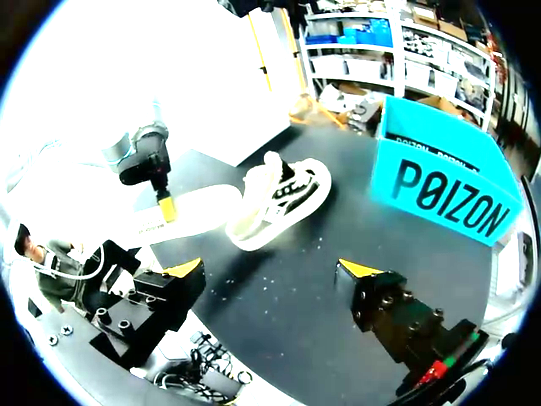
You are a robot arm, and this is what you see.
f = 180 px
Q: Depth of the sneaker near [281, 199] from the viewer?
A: The camera is 32.2 centimeters from the sneaker near [281, 199].
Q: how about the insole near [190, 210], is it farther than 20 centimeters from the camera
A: Yes
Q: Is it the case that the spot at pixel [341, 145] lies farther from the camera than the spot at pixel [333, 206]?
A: Yes
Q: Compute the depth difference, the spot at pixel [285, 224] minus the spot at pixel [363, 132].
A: Estimated -116.6 centimeters.
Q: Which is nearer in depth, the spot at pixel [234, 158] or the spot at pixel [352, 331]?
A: Closer: the spot at pixel [352, 331]
